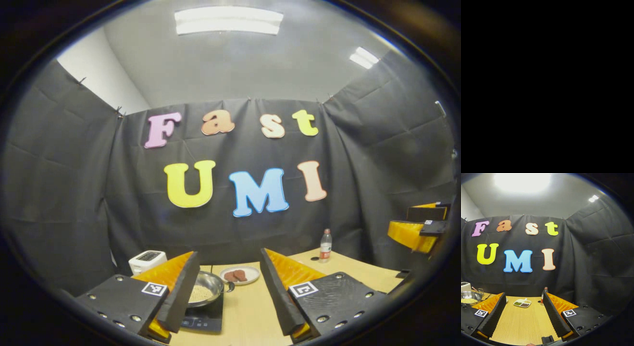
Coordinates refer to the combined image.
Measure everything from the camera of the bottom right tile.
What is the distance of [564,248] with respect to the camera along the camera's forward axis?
1069 mm

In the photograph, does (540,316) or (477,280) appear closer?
(540,316)

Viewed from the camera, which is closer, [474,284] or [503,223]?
[474,284]

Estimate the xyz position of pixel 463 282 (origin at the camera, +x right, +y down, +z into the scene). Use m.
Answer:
(-0.864, 0.298, 0.419)

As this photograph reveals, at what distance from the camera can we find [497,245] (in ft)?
2.74

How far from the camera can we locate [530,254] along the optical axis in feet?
3.10

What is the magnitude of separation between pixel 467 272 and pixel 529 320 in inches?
40.24

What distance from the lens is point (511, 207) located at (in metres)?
1.74

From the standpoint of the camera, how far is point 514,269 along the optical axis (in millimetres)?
852

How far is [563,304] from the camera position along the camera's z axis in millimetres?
100

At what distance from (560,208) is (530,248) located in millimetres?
2215

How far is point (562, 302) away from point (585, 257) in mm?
830

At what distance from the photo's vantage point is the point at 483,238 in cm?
78.3

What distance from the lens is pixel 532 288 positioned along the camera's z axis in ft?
2.87

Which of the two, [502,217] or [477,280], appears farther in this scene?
[502,217]

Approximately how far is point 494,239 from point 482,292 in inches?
32.21

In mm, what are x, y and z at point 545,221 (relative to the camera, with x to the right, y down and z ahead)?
(11, -704, 1156)
